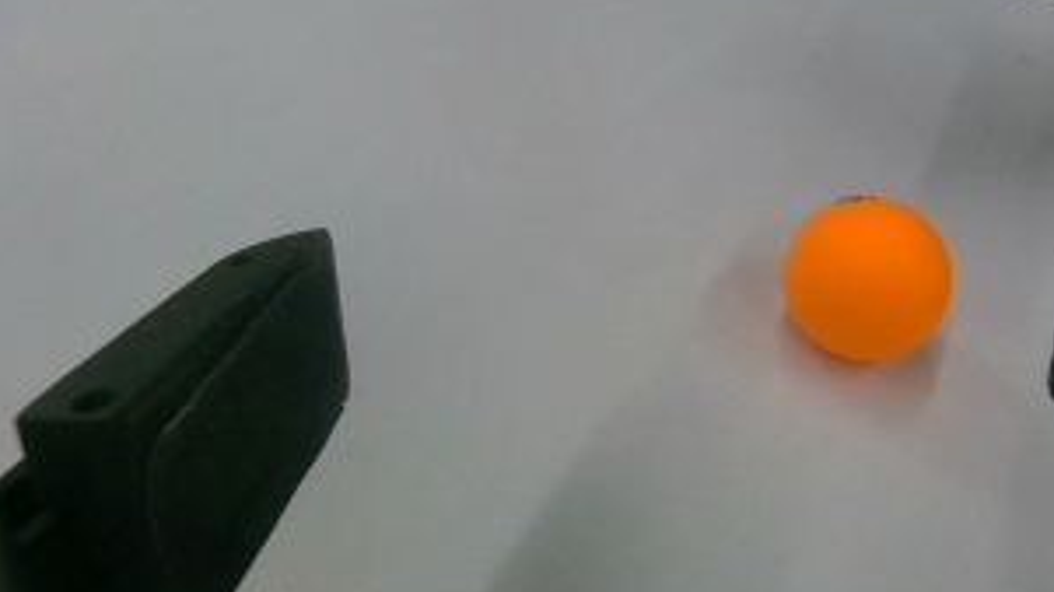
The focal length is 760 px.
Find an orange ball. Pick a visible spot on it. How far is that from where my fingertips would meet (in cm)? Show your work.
Where the fingertips would meet: pixel (685, 260), depth ≈ 11.4 cm
Orange ball: pixel (863, 271), depth ≈ 17.3 cm
Forward = object depth − fingertip depth = 17.3 − 11.4 = 5.9 cm
Right of the fingertips ≈ 4.6 cm
Down from the fingertips ≈ 0.6 cm
Distance = √(forward² + right² + down²) = √(5.9² + 4.6² + 0.6²) = 7.5 cm
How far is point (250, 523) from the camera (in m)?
0.07
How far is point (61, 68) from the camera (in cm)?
25.3
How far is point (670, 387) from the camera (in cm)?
18.4
